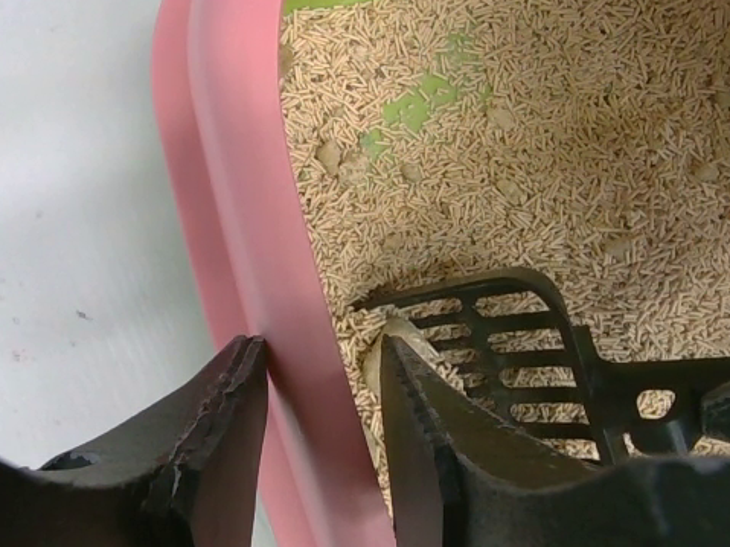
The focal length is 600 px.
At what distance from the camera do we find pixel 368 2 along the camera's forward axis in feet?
0.810

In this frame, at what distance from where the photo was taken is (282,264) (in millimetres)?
126

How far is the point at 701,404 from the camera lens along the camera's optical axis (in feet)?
0.569

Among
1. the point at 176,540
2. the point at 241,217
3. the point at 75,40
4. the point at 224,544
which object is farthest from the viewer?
the point at 75,40

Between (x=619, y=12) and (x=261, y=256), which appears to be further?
(x=619, y=12)

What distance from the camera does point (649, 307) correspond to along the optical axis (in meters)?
0.253

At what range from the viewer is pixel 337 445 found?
132 millimetres

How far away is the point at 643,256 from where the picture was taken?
0.831 feet

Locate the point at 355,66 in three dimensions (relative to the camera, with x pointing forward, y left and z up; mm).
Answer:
(249, 4, 86)

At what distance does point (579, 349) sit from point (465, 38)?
14.3 centimetres

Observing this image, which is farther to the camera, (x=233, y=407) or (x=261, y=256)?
(x=261, y=256)

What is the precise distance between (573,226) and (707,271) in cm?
5.9

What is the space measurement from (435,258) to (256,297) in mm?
143

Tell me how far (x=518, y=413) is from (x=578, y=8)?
17.4 cm

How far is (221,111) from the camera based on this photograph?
120mm

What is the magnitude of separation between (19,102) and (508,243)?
0.721ft

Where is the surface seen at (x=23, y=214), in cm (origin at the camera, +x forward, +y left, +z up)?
(25.2, 15.0, 2.6)

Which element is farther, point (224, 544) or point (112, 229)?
point (112, 229)

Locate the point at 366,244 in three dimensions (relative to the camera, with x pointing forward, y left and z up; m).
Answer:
(0.254, 0.000, 0.012)

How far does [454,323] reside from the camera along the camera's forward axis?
244 mm

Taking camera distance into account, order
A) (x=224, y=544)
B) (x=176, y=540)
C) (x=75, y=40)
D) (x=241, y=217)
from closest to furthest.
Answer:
(x=176, y=540), (x=224, y=544), (x=241, y=217), (x=75, y=40)

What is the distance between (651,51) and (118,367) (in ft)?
0.898

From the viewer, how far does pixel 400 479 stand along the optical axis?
0.355 ft
